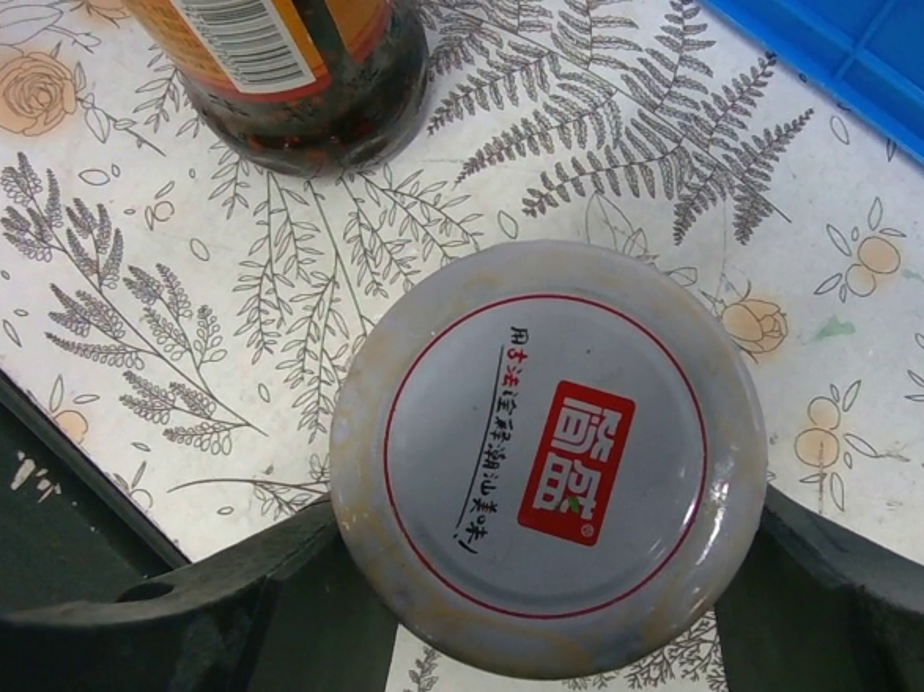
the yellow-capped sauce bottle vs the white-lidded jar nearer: white-lidded jar
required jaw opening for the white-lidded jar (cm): 5.9
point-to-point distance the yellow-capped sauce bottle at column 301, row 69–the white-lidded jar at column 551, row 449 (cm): 11.3
